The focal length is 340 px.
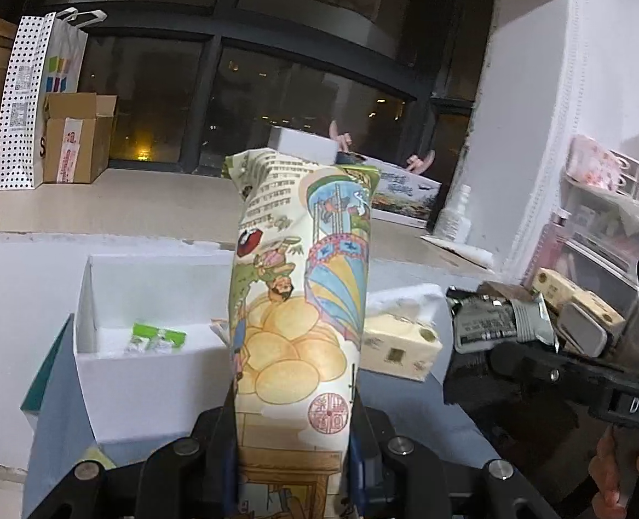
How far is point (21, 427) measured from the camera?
44.3 centimetres

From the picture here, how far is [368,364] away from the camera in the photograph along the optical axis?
1.622 feet

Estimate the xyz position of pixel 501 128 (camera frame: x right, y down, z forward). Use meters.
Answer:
(0.509, -0.374, 0.794)

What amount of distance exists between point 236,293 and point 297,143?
80.0cm

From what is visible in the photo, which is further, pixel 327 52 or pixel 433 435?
pixel 327 52

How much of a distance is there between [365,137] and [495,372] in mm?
1056

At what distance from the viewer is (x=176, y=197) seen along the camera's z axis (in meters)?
0.654

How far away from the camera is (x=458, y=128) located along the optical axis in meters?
1.004

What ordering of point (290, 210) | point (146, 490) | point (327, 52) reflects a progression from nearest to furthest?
point (146, 490), point (290, 210), point (327, 52)

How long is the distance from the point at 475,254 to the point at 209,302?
0.668 meters

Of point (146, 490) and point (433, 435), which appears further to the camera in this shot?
point (433, 435)

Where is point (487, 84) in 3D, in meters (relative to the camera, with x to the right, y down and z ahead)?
(0.509, -0.536, 0.823)

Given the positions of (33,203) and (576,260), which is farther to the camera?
(576,260)

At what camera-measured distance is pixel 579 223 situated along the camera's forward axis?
29.17 inches

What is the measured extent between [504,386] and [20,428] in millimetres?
858

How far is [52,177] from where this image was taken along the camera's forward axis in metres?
0.574

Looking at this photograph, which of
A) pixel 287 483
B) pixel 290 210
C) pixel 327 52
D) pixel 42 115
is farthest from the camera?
pixel 327 52

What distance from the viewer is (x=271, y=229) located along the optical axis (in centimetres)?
10.6

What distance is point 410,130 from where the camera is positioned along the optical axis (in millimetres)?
1120

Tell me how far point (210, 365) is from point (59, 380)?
222 mm

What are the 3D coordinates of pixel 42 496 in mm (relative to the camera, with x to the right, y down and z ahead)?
(-247, 207, 166)

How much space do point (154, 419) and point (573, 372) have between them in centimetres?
34.2

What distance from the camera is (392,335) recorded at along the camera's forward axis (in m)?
0.476
